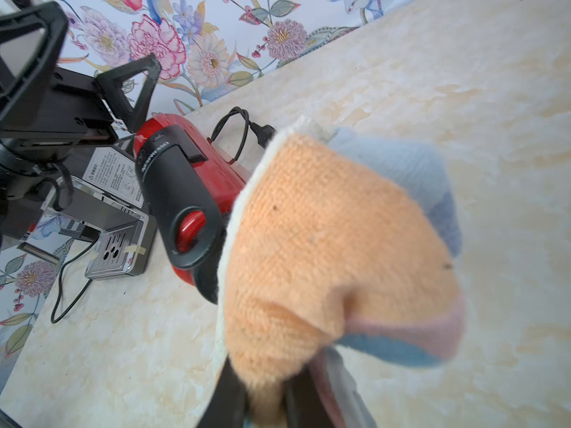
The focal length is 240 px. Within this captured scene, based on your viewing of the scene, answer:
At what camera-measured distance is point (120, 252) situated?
0.46 metres

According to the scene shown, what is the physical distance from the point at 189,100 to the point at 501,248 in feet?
2.30

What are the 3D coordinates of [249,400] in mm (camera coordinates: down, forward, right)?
(47, 66, -10)

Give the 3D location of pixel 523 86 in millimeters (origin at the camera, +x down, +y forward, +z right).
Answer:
(-133, 291, 263)

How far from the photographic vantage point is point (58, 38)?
5.20 inches

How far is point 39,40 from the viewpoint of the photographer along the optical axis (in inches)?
5.55

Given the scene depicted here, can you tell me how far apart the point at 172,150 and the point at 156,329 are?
12.73 inches

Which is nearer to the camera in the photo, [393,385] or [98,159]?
[393,385]

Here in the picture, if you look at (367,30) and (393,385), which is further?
(367,30)

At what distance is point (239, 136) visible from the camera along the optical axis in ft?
1.61

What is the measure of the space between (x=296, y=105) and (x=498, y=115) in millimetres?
286

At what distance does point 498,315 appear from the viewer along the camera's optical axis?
0.23 metres

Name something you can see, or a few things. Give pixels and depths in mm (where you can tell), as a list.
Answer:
- black cord (60,291)
- printed label (115,178): 422 mm

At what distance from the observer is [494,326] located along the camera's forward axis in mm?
223

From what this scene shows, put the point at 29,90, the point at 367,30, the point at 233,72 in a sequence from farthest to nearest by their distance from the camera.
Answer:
the point at 233,72 → the point at 367,30 → the point at 29,90

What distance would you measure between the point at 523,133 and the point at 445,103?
3.38 inches

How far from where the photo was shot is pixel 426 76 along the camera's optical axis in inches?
13.83

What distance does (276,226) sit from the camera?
6.3cm
